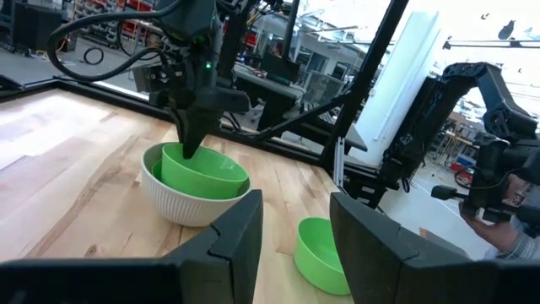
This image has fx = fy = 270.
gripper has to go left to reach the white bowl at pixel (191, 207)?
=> Yes
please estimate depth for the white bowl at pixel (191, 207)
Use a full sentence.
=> The distance from the camera to the white bowl at pixel (191, 207) is 32.3 cm.
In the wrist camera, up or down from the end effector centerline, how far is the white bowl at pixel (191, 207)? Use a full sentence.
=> In end-effector coordinates, the vertical delta from the gripper's pointing axis to the white bowl at pixel (191, 207) is 11.3 cm down.
